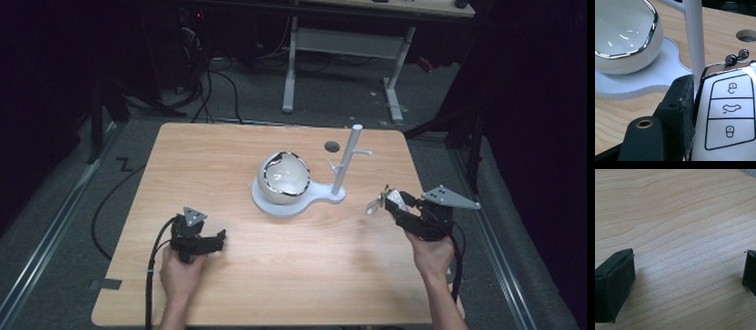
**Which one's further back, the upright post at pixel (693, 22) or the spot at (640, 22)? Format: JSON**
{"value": "spot at (640, 22)"}

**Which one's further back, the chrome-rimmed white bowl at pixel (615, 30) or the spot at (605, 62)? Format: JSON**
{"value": "chrome-rimmed white bowl at pixel (615, 30)"}

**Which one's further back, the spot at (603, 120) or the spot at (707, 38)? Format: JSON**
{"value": "spot at (707, 38)"}

